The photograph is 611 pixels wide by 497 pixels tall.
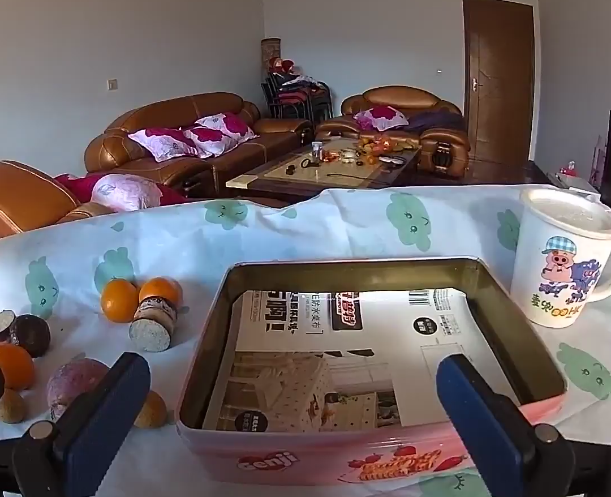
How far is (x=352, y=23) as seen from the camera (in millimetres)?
3701

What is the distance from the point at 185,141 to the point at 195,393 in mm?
2509

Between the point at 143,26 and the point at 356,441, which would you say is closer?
the point at 356,441

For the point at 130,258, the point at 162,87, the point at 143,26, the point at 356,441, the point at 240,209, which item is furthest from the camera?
the point at 162,87

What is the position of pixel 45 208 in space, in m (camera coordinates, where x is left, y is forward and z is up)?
(0.888, 0.944, 0.143)

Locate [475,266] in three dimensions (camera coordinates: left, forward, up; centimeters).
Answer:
(-13.8, 25.9, -1.4)

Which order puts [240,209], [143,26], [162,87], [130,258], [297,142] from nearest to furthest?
1. [130,258]
2. [240,209]
3. [143,26]
4. [162,87]
5. [297,142]

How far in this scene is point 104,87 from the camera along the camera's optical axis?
226.2 centimetres

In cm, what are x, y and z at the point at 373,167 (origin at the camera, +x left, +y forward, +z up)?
(-37.9, 187.1, 45.0)

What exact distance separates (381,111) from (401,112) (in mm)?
290

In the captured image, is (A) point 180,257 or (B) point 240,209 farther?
(B) point 240,209

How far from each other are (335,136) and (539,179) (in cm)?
237.0

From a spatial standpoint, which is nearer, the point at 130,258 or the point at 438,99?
the point at 130,258

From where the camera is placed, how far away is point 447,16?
3260mm

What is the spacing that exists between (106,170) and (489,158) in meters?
4.172

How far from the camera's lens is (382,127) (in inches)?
129.84

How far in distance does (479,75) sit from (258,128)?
2.747 meters

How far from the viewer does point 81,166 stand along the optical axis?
2241 millimetres

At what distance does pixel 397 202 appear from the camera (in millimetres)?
336

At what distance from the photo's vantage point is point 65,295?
0.284 m

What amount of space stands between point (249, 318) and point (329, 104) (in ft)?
14.305

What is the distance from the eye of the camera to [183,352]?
24.3cm

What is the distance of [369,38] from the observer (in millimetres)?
3718
